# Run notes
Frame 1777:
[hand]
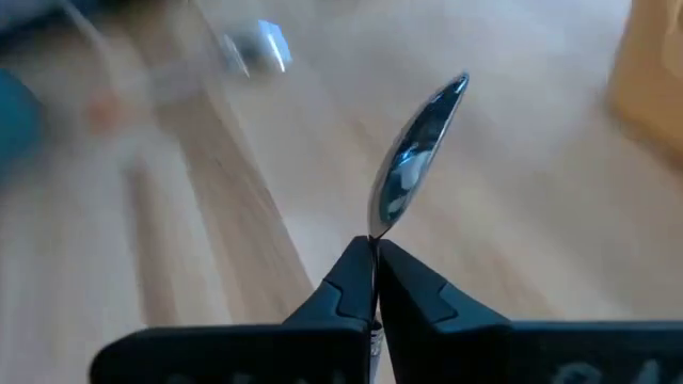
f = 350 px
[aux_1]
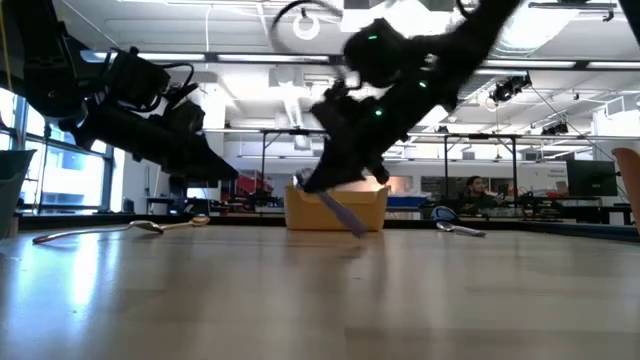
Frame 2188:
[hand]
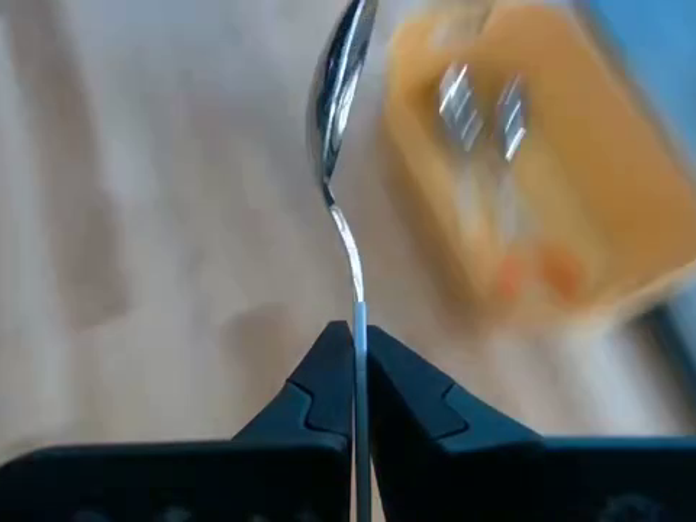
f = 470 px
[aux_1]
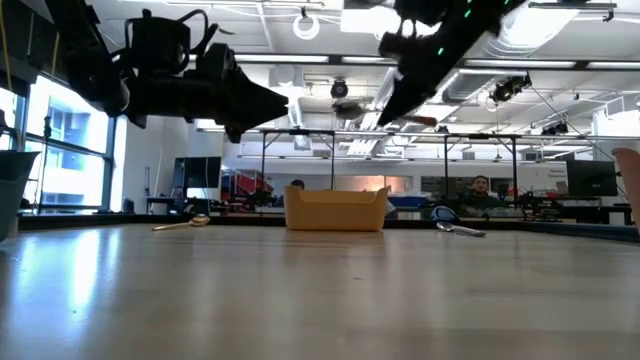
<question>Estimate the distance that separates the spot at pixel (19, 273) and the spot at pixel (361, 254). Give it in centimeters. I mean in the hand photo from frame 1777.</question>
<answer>About 23.1 centimeters apart.</answer>
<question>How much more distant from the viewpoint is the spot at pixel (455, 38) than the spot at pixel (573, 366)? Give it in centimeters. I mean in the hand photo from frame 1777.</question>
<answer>Estimated 19.5 centimeters.</answer>
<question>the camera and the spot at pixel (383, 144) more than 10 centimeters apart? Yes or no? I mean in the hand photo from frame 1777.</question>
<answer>yes</answer>
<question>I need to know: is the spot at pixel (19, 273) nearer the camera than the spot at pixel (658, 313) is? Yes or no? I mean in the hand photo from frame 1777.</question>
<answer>no</answer>
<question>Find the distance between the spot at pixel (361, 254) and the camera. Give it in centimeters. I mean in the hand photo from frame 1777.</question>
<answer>8.9 centimeters from the camera.</answer>
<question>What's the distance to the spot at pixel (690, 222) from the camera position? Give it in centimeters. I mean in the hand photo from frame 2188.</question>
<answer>Its depth is about 28.9 centimeters.</answer>
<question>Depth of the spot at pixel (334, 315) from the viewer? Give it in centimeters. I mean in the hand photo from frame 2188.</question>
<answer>It's about 29.2 centimeters away.</answer>
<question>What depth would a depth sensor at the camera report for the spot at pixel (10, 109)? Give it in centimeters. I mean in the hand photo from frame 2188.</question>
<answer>Close to 28.5 centimeters.</answer>
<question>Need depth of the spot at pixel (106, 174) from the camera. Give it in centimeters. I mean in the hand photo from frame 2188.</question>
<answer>I'd estimate 28.6 centimeters.</answer>
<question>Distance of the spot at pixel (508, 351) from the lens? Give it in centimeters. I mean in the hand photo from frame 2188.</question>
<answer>Maybe 31.2 centimeters.</answer>
